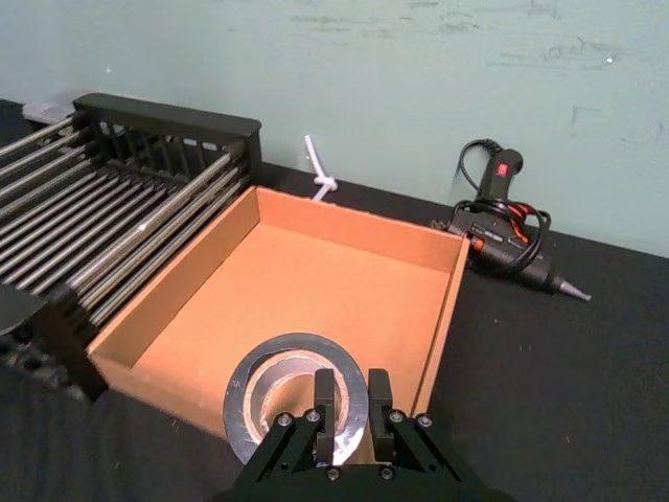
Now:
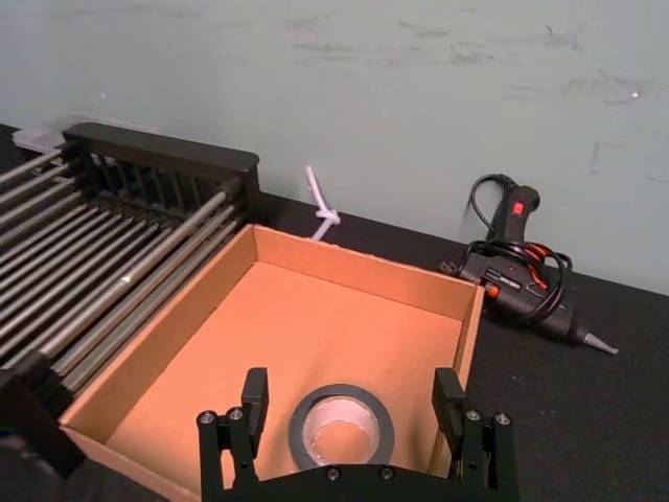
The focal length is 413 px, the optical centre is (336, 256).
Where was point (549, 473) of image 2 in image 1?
[523, 397]
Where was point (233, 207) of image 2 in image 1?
[237, 169]
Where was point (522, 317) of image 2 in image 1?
[504, 267]
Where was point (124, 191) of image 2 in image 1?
[132, 160]
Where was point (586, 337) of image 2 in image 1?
[562, 285]
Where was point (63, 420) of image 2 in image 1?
[91, 348]
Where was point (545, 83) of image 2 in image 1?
[527, 50]
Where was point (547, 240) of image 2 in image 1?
[529, 201]
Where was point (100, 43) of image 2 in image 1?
[105, 17]
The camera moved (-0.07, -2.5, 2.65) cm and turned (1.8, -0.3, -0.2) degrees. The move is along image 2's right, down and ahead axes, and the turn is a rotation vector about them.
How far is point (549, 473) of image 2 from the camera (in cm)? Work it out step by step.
Match in image 1: (523, 397)
Lens distortion: small
Corrected for the turn = (523, 397) rotated by (-1.8, 0.3, 0.2) degrees = (527, 413)
Parallax in y = 413 - 473 = -60 px
Pixels from centre = 413 - 256 = 157 px
Depth = (focal length * move down - pixels from centre * move ahead) / parallax = (413 * (-2.5) - 157 * 2.65) / (-60) = (-1032.5 - 416.05) / (-60) = -1448.55 / (-60) = 24.1 cm
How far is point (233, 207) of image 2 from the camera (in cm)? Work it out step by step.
Match in image 1: (237, 169)
Lens distortion: small
Corrected for the turn = (237, 169) rotated by (-1.8, 0.3, 0.2) degrees = (240, 182)
Parallax in y = 182 - 207 = -25 px
Pixels from centre = 182 - 256 = -74 px
Depth = (focal length * move down - pixels from centre * move ahead) / parallax = (413 * (-2.5) - (-74) * 2.65) / (-25) = (-1032.5 - (-196.1)) / (-25) = -836.4 / (-25) = 33.5 cm
